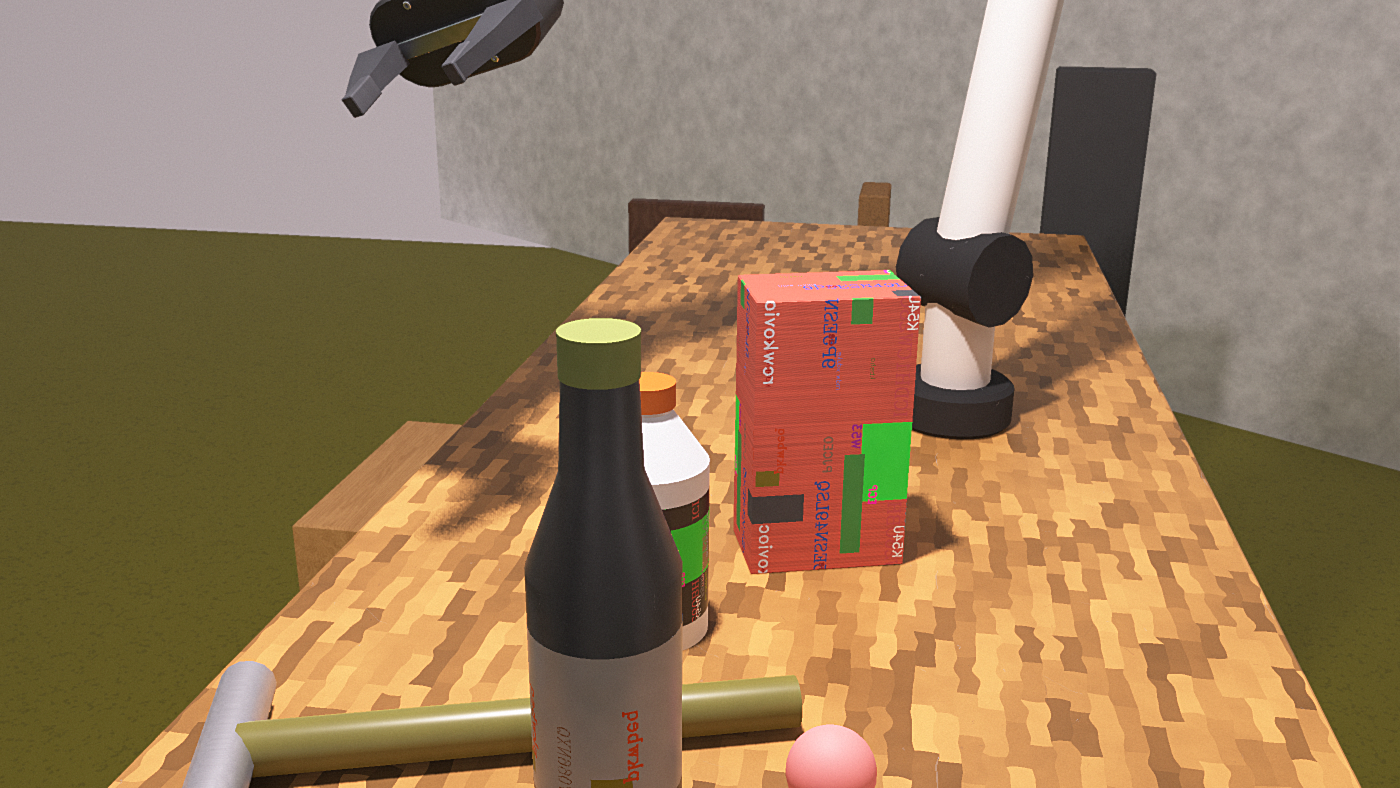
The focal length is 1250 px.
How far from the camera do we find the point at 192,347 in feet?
13.204

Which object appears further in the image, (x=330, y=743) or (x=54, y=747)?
(x=54, y=747)

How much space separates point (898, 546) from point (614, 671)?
34.4 cm

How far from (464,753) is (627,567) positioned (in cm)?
18.3

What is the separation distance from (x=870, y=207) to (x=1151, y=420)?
1.417m

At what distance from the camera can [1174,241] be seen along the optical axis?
11.214 feet

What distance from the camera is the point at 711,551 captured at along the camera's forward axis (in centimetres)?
78.6

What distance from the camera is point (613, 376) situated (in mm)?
435

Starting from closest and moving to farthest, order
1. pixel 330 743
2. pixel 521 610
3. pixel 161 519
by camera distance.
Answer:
pixel 330 743, pixel 521 610, pixel 161 519

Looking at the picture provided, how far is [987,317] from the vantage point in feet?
3.072

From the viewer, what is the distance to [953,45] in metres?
3.753

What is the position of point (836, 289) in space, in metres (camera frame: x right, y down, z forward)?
(0.079, -0.061, 0.724)

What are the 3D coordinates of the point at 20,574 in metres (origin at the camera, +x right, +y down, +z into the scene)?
(-1.409, 0.374, 2.590)

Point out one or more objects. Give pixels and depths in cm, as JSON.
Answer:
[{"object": "bottle", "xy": [603, 584], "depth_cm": 44.7}, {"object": "box", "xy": [823, 418], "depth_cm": 72.9}]

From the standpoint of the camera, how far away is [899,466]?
2.451 feet

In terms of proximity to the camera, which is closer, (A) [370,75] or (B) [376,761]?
(B) [376,761]

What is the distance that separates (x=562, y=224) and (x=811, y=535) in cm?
463.4

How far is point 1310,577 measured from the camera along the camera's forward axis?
2616mm
